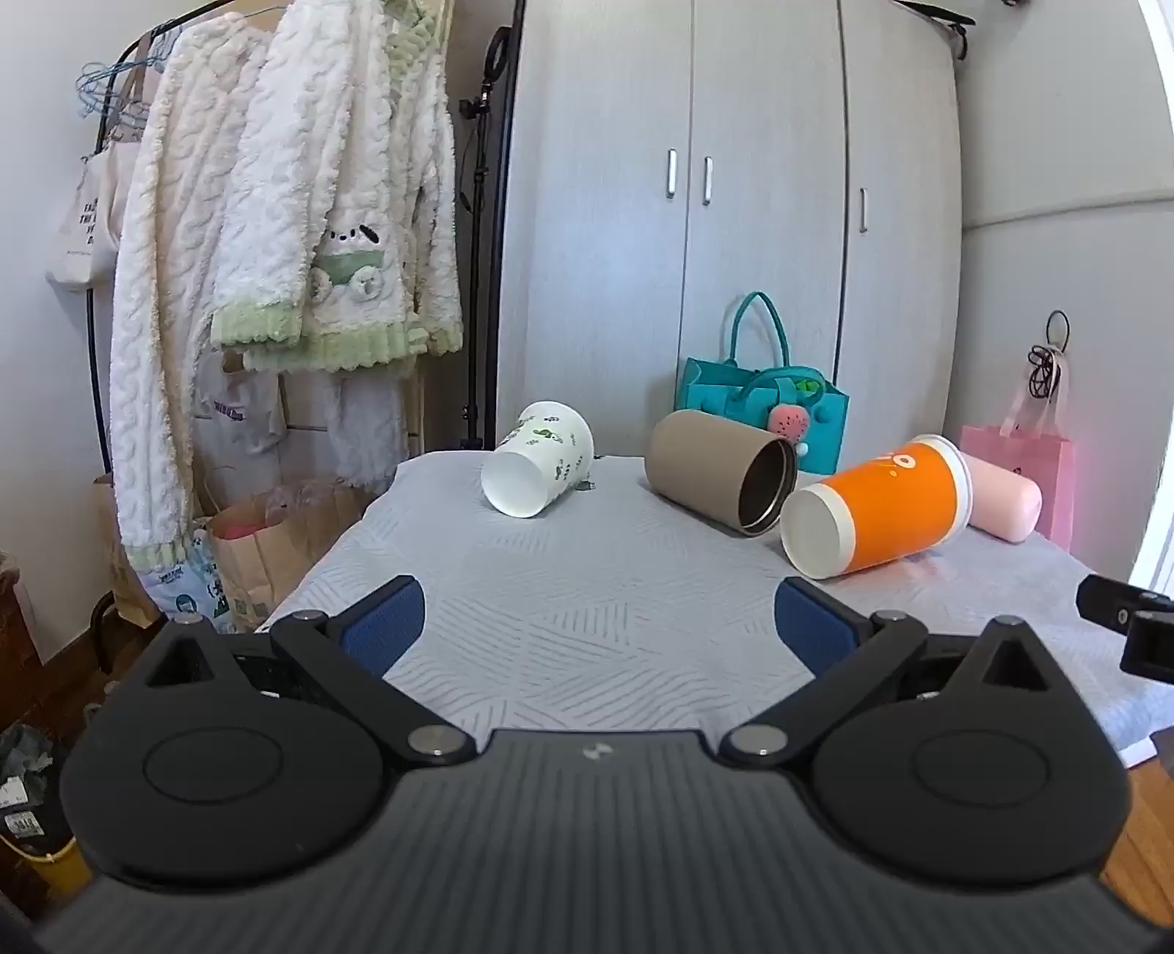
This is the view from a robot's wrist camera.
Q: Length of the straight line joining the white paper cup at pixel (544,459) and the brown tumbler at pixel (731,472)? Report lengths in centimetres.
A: Somewhere around 12.6 centimetres.
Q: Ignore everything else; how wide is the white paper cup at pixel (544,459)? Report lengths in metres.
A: Best guess: 0.062 metres.
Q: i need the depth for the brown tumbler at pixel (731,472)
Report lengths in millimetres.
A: It's roughly 354 millimetres from the lens.
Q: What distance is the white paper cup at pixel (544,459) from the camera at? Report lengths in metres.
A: The white paper cup at pixel (544,459) sits about 0.368 metres away.
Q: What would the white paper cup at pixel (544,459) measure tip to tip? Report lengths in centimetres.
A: About 9.4 centimetres.
